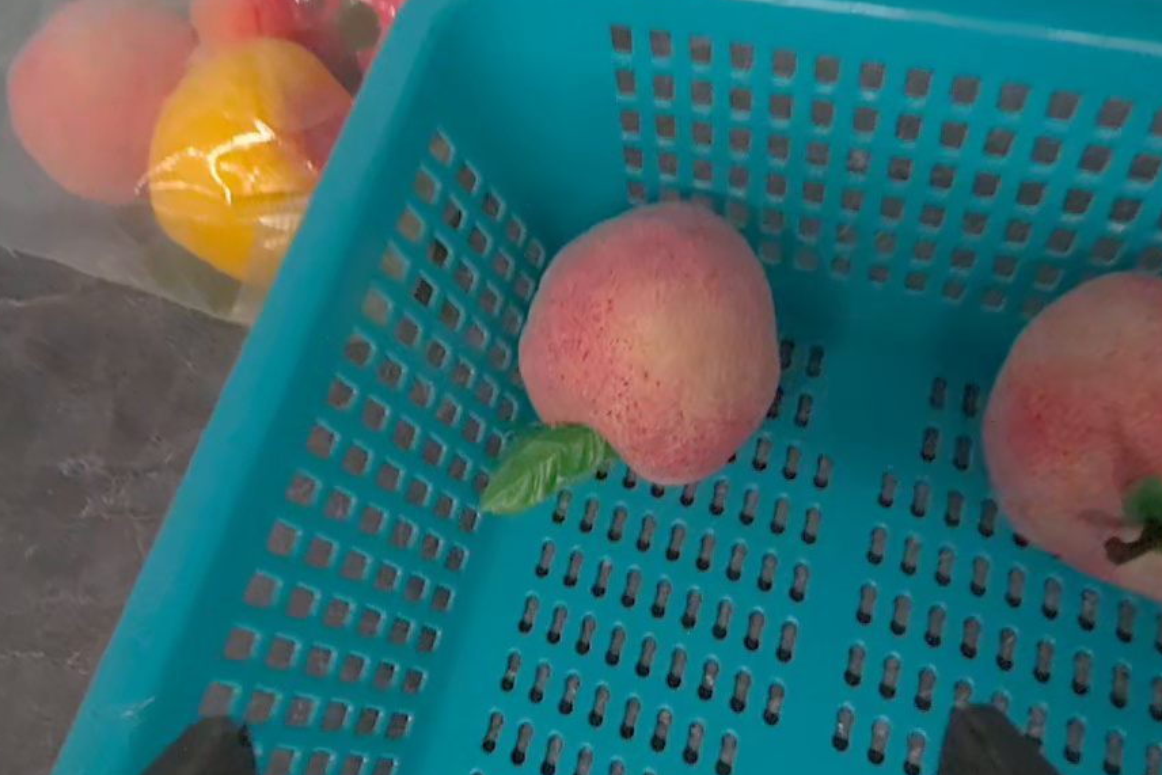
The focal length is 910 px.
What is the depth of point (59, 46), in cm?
31.6
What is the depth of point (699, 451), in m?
0.234
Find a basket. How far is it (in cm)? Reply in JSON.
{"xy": [933, 10], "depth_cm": 20.5}
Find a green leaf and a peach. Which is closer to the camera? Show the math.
Green leaf: at (545, 460), depth ≈ 26.3 cm
Peach: at (649, 335), depth ≈ 22.5 cm
Comparison: 22.5 < 26.3
Closer to the camera: peach
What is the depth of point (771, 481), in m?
0.271
